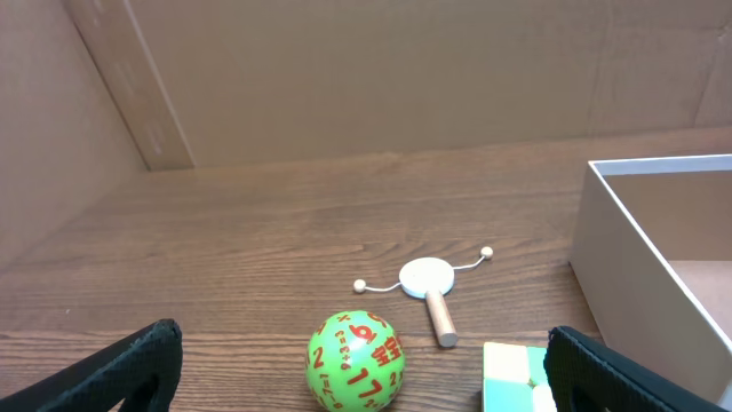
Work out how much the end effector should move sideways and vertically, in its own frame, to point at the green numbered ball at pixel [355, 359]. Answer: Left: 0.6 centimeters and down: 10.3 centimeters.
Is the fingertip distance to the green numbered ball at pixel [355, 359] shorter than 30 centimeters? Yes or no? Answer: Yes.
